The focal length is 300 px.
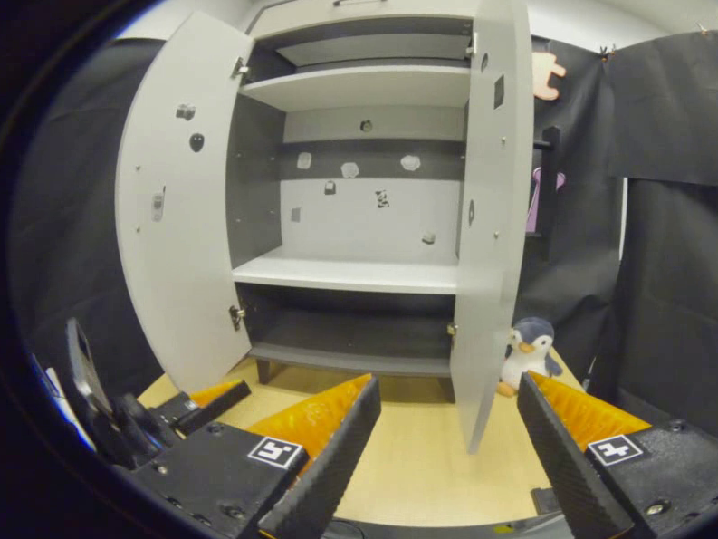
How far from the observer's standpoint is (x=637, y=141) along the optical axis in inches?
20.59

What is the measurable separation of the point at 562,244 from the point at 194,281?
3.626 feet

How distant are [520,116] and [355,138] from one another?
1.889 ft

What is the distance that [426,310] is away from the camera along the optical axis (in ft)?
2.627

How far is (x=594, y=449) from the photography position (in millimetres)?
49

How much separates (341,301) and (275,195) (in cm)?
38.7

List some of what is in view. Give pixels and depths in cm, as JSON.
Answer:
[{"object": "toy penguin", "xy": [527, 352], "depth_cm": 54.0}]

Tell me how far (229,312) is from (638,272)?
3.831 ft

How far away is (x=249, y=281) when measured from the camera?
0.575 meters

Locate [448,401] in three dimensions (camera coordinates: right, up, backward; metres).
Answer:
(0.189, -0.354, -0.592)

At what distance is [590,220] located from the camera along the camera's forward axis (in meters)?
0.790

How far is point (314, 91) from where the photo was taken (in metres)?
0.523

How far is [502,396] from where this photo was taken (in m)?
0.582

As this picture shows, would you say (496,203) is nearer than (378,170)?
Yes

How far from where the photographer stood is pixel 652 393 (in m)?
0.490

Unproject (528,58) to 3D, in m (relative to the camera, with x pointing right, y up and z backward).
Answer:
(0.122, 0.206, -0.150)

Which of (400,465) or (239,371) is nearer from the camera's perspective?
(400,465)

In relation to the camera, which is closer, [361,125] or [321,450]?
[321,450]
